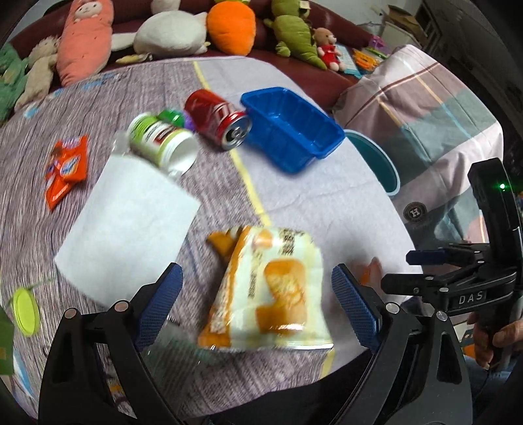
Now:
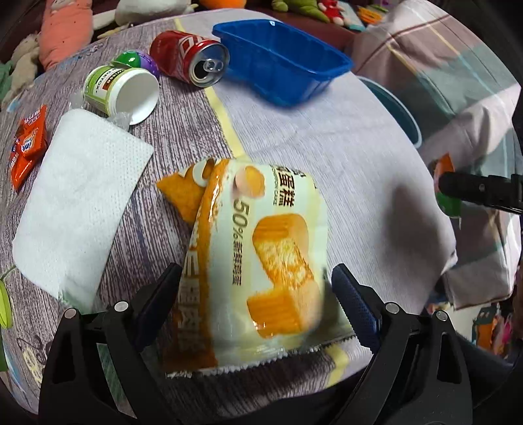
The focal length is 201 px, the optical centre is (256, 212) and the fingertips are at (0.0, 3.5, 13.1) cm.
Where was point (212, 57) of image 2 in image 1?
[239, 126]
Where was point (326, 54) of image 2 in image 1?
[325, 125]
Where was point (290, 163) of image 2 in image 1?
[294, 220]
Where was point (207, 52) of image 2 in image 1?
[237, 122]
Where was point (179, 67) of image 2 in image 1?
[212, 130]
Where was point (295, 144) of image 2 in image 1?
[298, 205]
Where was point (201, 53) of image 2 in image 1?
[233, 124]
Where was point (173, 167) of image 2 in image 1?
[214, 219]
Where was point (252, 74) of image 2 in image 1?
[268, 144]
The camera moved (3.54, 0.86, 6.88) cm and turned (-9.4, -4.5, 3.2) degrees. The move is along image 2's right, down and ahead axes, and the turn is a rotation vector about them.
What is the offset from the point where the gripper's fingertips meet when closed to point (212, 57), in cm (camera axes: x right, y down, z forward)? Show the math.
Match in image 1: (239, 126)
Lens distortion: too large to triangulate
Depth by eye: about 15.8 cm
Right of the camera: about -4.4 cm
Down from the camera: about -15.9 cm
Offset = (right, down, depth) - fingertips = (-4.4, -15.9, 15.8) - (0.0, 3.5, 13.1) = (-4.4, -19.4, 2.7) cm
Between the fingers? no
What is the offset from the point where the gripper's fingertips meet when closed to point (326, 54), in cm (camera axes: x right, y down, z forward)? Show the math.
Match in image 1: (325, 125)
Lens distortion: too large to triangulate
Depth by eye: about 18.7 cm
Right of the camera: about 9.1 cm
Down from the camera: about -20.4 cm
Offset = (right, down, depth) - fingertips = (9.1, -20.4, 18.7) - (0.0, 3.5, 13.1) = (9.1, -23.9, 5.6) cm
Between the fingers? no
